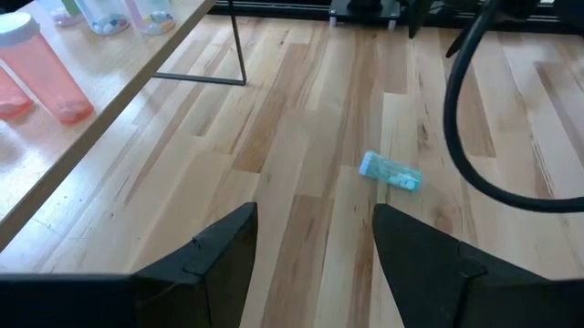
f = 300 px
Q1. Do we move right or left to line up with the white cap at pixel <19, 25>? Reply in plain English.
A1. From what I can see, left.

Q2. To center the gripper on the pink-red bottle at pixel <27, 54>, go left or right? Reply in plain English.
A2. Looks like left.

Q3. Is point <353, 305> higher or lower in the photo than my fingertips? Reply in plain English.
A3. Point <353, 305> is lower in the photo.

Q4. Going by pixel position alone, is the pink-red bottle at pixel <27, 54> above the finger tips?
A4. Yes.

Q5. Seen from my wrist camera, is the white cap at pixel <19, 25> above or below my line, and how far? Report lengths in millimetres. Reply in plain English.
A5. The white cap at pixel <19, 25> is 72 mm up.

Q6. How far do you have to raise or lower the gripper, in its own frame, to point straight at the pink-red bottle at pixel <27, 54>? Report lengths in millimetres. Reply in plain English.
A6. Nudge it 59 mm up.

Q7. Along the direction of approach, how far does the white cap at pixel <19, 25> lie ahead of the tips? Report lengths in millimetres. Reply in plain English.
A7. 73 mm ahead.

